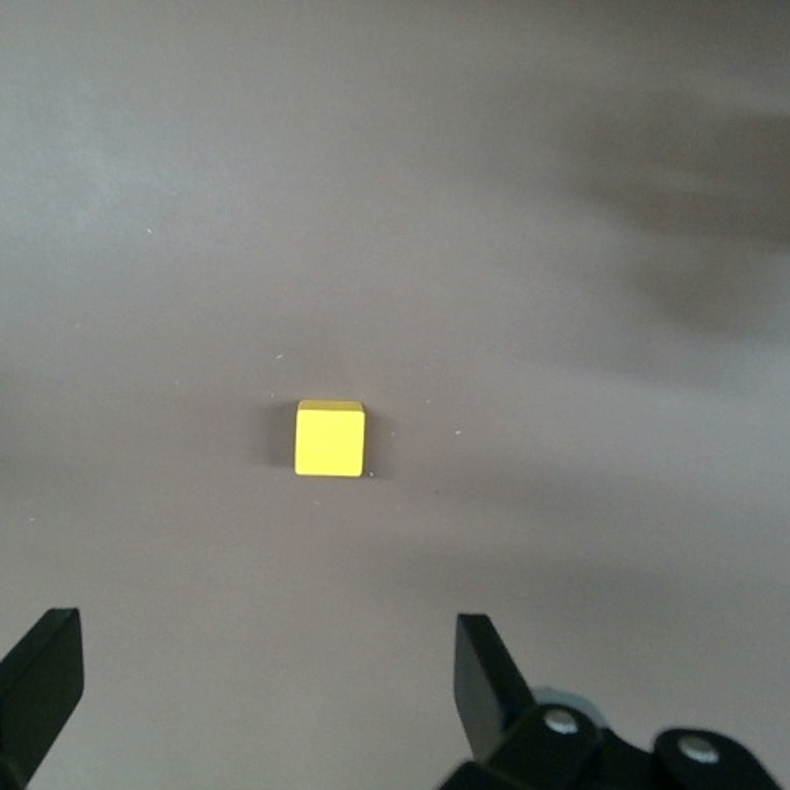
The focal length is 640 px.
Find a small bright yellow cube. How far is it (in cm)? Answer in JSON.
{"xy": [329, 440], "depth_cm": 46.6}
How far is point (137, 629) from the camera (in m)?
0.551
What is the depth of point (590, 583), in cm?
53.0
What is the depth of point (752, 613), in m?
0.529
